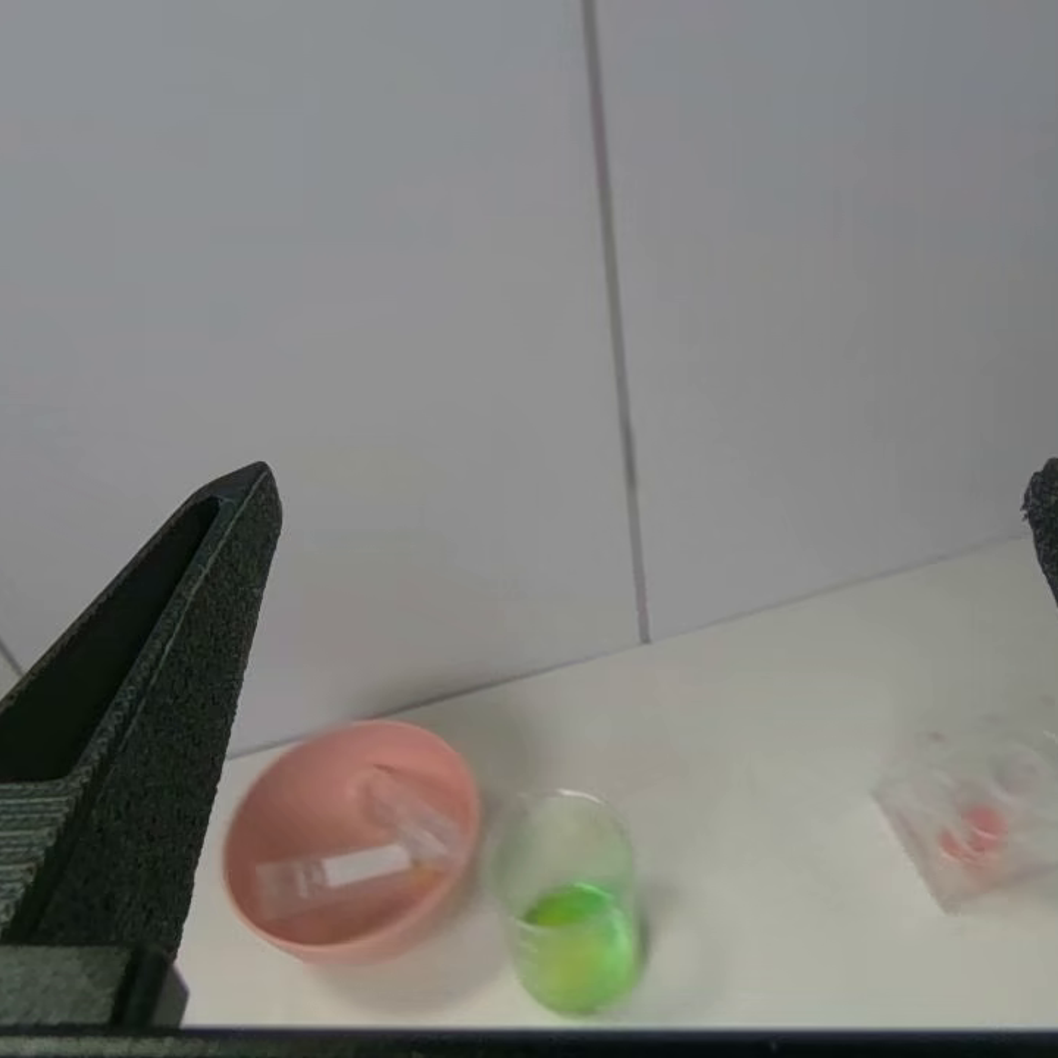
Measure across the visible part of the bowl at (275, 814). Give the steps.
Real size ≈ 14.6 cm
Edges: (353, 723), (353, 961)
Size in pixels = 961 - 723 = 238 px
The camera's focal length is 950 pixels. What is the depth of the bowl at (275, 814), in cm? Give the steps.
Distance = focal length × real size / size in pixels = 950 × 14.6 / 238 = 58.3 cm
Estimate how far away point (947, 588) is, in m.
0.739
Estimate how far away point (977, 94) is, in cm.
51.7
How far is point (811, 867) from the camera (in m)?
0.580
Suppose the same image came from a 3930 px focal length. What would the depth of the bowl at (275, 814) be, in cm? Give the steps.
Distance = focal length × real size / size in pixels = 3930 × 14.6 / 238 = 241.1 cm
